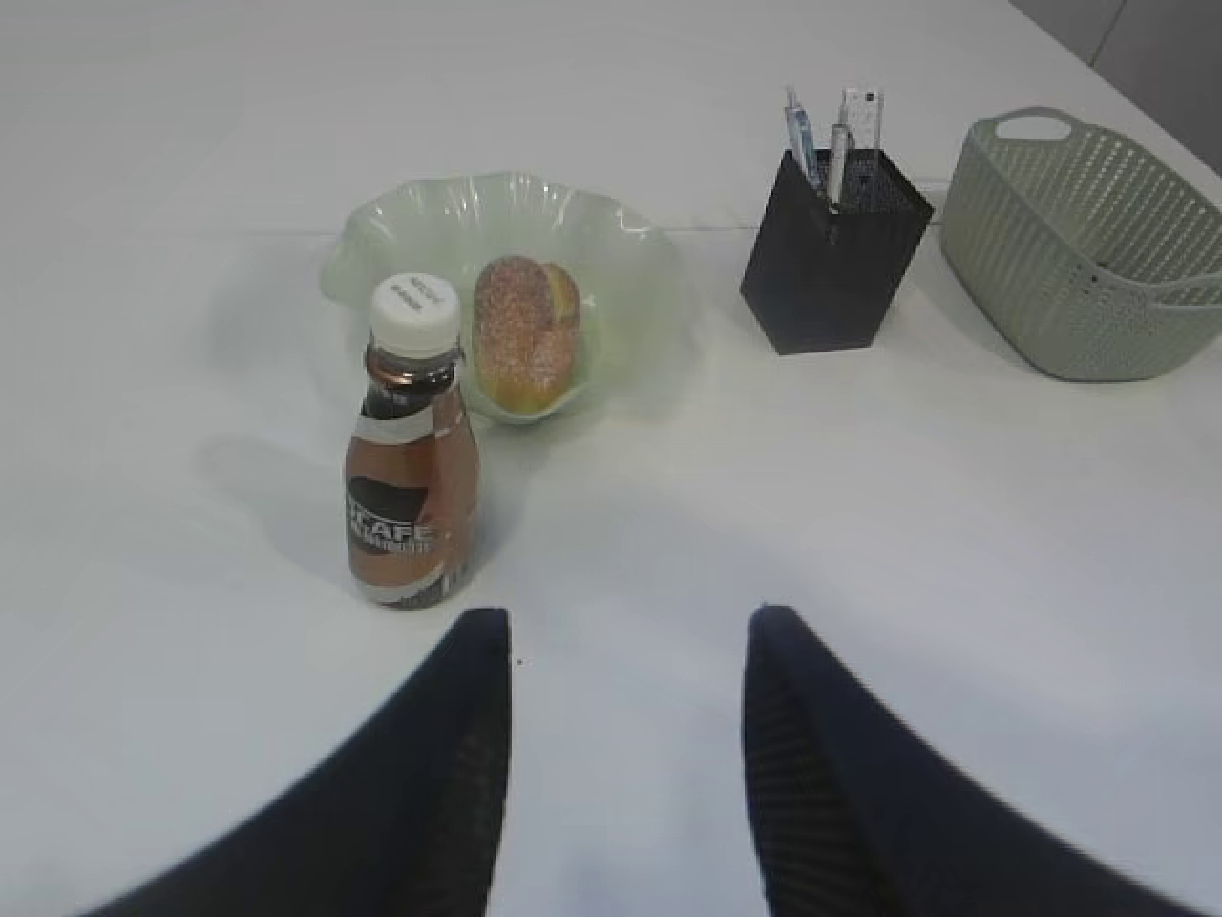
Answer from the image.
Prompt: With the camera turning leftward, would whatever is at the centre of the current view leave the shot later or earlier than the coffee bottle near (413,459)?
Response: earlier

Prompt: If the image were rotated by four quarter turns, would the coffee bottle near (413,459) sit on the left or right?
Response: left

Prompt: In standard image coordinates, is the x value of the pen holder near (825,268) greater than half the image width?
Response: yes

